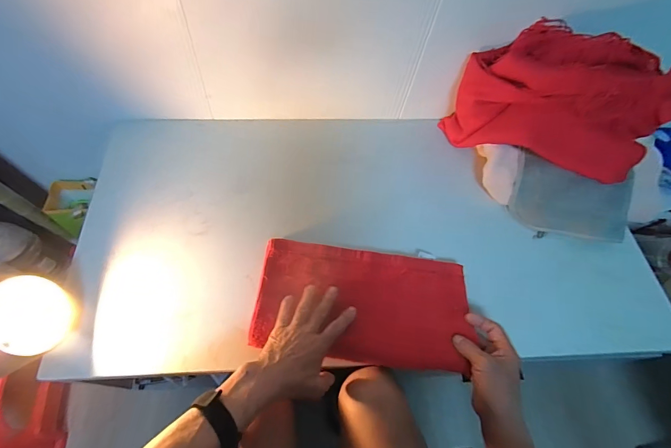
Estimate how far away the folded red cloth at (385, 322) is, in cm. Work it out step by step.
Edge pixels: (255, 304), (478, 334)
True size: about 34.3 cm
Size in pixels = sqrt((478 - 255)^2 + (334 - 304)^2) = 225 px
Focal length: about 340 px
Distance from the camera = focal length * true size / size in pixels = 340 * 34.3 / 225 = 51.8 cm
